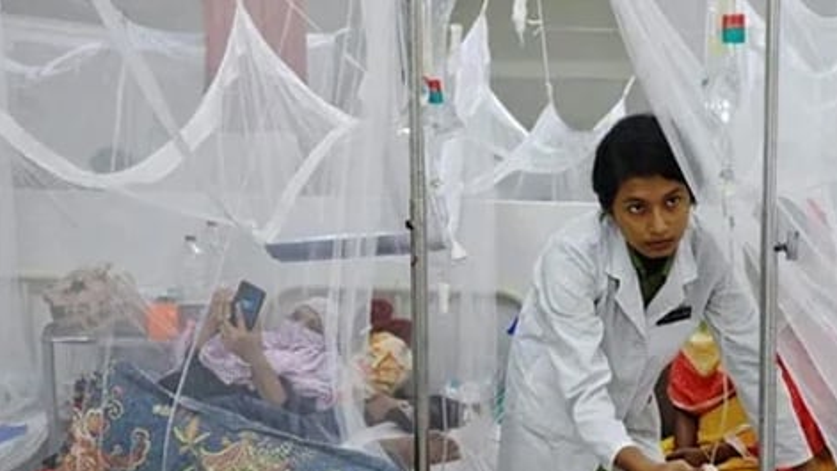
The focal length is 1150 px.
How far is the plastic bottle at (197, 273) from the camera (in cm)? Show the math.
Edge pixels: (191, 233), (184, 324)
Real size ≈ 15.8 cm
Apparent size = sqrt((191 - 184)^2 + (324 - 233)^2) = 91 px
Distance from the camera = focal length * real size / apparent size = 1150 * 15.8 / 91 = 199.7 cm
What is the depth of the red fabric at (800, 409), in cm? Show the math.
Edge pixels: (780, 360), (823, 457)
Real size ≈ 21.6 cm
Apparent size = sqrt((823 - 780)^2 + (457 - 360)^2) = 106 px
Distance from the camera = focal length * real size / apparent size = 1150 * 21.6 / 106 = 234.3 cm
